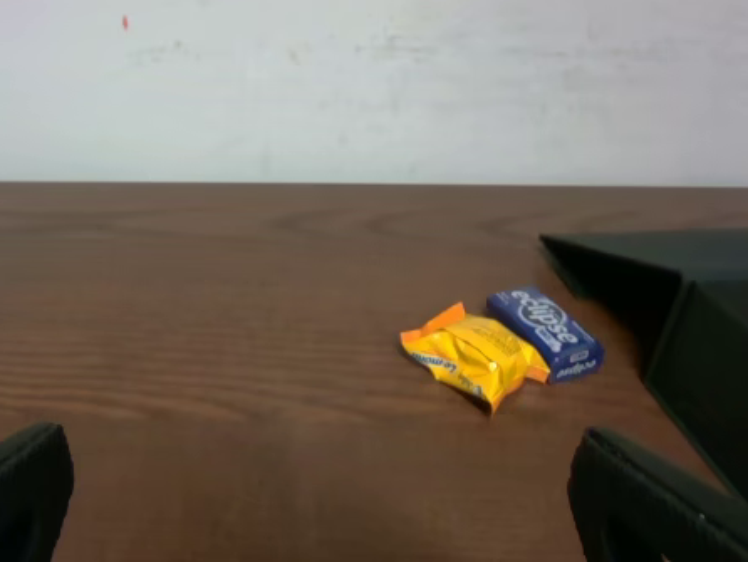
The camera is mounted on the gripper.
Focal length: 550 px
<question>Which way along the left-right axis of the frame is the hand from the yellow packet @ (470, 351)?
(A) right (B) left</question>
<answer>B</answer>
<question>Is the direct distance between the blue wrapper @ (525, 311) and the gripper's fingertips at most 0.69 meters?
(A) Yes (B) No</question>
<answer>A</answer>
